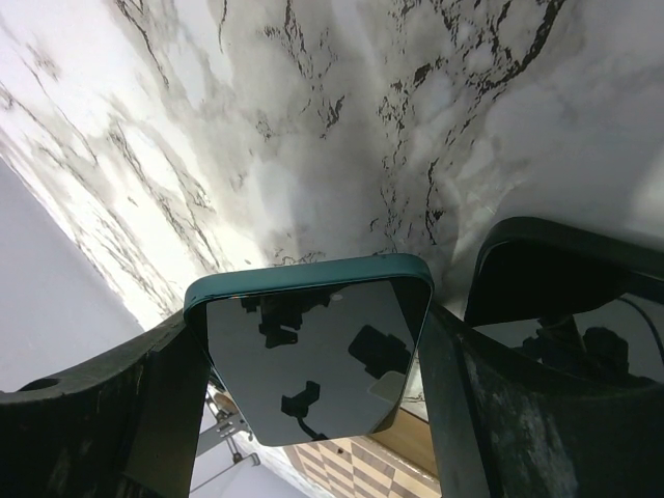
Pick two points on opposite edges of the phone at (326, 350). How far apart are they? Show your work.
Physical size ≈ 7.0 cm
Edge pixels: (212, 364), (418, 340)
Apparent size = sqrt((418 - 212)^2 + (364 - 340)^2) = 207 px
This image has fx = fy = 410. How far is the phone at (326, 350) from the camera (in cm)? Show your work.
Depth = focal length * physical size / apparent size = 410 * 7.0 / 207 = 13.9 cm
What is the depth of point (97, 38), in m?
0.144
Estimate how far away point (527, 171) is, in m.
0.092
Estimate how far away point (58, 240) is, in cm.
39.3
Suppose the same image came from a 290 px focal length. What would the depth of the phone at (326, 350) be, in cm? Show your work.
Depth = focal length * physical size / apparent size = 290 * 7.0 / 207 = 9.8 cm
